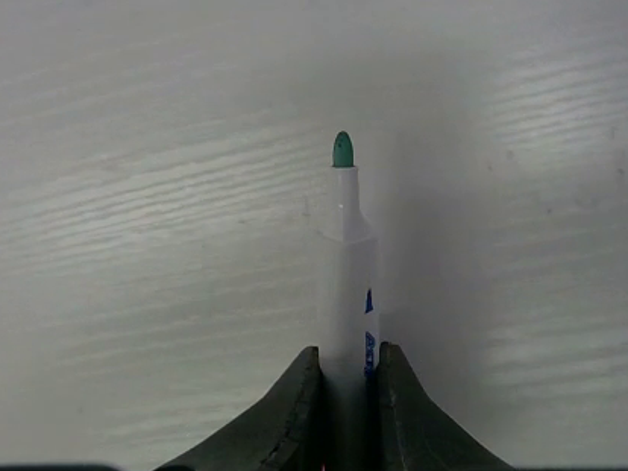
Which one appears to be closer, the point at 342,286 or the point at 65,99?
the point at 342,286

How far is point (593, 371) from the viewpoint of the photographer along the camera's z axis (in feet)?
0.46

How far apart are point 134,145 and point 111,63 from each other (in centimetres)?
2.0

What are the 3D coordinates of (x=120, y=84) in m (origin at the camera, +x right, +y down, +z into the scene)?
(-0.046, -0.036, 0.152)

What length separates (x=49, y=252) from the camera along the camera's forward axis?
0.16 meters

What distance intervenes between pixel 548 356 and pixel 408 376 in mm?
47

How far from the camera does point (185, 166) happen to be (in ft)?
0.50

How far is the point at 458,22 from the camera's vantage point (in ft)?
0.45

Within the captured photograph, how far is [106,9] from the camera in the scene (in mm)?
150

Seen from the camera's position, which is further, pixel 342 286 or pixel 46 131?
pixel 46 131

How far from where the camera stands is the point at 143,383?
0.535ft

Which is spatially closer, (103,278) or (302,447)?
(302,447)

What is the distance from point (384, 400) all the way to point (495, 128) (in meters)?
0.07

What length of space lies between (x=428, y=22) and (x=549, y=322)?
7.6cm

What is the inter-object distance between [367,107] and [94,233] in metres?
0.08

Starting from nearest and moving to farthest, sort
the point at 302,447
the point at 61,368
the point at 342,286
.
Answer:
the point at 302,447 → the point at 342,286 → the point at 61,368

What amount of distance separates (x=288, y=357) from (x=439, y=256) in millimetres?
47

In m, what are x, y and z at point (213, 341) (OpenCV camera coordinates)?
(-0.026, 0.028, 0.158)

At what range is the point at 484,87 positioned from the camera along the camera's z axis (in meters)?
0.14

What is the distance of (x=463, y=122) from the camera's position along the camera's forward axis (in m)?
0.14

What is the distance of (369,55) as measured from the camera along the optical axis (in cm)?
14.1

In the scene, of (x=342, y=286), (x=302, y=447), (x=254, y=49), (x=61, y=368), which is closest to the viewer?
(x=302, y=447)

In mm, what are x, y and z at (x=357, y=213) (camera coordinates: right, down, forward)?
(9, -4, 125)
